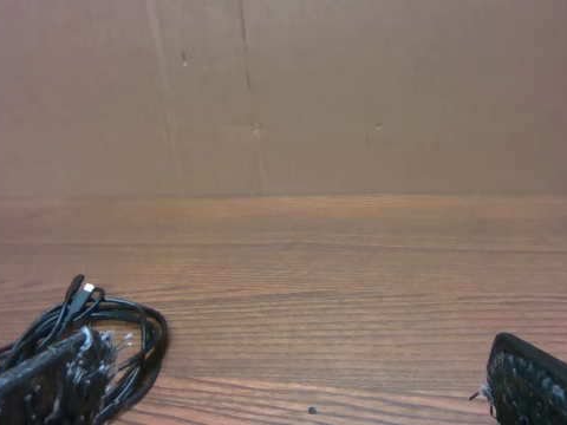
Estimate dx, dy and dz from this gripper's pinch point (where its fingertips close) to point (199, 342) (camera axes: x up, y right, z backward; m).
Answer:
(-0.087, -0.083, -0.265)

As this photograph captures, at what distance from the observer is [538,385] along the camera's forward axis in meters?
0.073

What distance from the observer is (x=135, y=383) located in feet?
1.037

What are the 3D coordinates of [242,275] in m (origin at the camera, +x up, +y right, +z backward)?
(-0.073, -0.047, -0.450)

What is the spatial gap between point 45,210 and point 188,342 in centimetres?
47.4

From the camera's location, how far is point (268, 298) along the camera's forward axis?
0.409 metres

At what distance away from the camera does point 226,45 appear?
0.568 m

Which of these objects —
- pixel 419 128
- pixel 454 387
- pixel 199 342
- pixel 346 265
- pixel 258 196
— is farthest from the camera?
pixel 258 196

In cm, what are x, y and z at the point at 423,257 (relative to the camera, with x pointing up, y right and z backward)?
(-5.4, 16.6, -44.6)

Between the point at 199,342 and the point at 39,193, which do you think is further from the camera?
the point at 39,193

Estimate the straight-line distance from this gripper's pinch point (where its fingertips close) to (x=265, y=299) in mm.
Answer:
319

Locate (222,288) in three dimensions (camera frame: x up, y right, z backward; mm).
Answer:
(-85, -67, -432)

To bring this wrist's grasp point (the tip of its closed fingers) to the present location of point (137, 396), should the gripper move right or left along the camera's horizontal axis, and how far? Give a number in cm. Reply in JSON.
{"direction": "left", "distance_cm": 12.1}

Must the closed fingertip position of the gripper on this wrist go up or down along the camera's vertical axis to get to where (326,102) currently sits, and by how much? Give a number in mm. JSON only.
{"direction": "up", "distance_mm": 201}

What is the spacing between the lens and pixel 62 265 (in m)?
0.510

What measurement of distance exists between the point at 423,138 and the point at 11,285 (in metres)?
0.587

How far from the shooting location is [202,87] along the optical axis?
603mm

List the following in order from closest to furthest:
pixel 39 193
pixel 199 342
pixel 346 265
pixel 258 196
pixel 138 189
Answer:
1. pixel 199 342
2. pixel 346 265
3. pixel 258 196
4. pixel 138 189
5. pixel 39 193

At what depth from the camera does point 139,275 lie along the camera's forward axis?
1.547 ft

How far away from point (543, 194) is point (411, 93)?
10.24 inches

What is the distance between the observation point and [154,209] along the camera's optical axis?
0.646m

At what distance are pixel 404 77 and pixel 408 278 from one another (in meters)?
0.297

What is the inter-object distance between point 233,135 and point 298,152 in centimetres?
10.9

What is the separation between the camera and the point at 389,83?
547 mm

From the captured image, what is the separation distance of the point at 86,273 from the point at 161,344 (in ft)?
0.626

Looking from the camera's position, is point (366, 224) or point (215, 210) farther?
point (215, 210)
